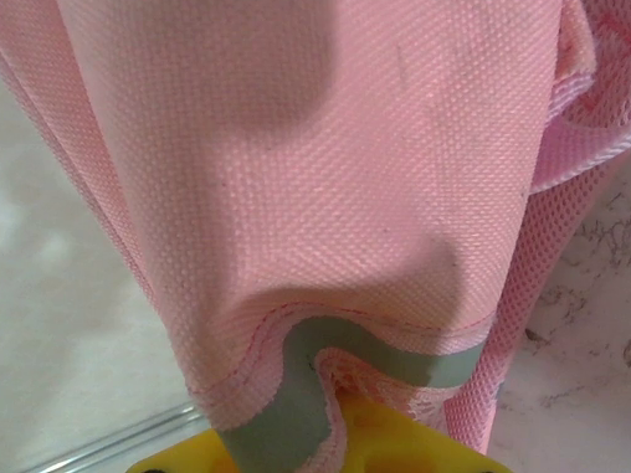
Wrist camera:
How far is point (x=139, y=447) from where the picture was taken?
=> About 84.6cm
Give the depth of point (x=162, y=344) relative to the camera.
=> About 72.5cm
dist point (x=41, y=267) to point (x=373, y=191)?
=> About 52.3cm
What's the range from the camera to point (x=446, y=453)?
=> About 6.9cm
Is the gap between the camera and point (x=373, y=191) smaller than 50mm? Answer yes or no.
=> No
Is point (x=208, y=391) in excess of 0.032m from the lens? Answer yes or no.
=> Yes
